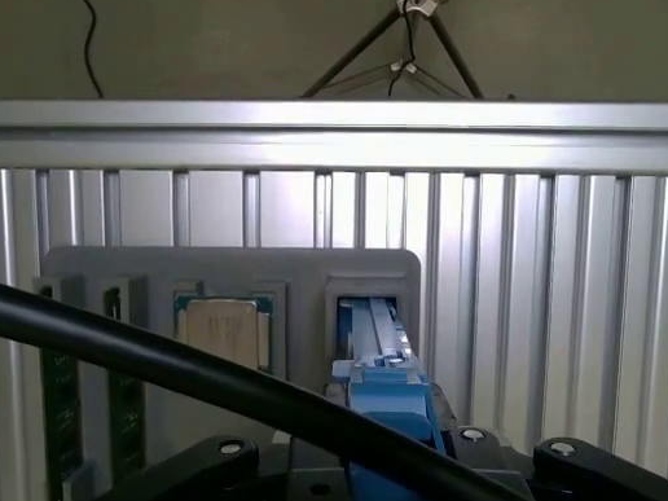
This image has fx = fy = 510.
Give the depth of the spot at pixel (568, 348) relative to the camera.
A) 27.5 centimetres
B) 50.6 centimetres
A)
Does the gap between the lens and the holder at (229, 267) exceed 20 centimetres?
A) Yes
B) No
A)
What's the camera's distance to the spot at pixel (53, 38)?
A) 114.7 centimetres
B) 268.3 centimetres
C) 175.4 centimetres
A)
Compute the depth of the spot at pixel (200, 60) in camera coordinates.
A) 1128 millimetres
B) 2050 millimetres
A)
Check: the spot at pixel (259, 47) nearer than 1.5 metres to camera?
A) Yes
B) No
A)
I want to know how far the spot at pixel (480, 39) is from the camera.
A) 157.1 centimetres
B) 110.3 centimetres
B)
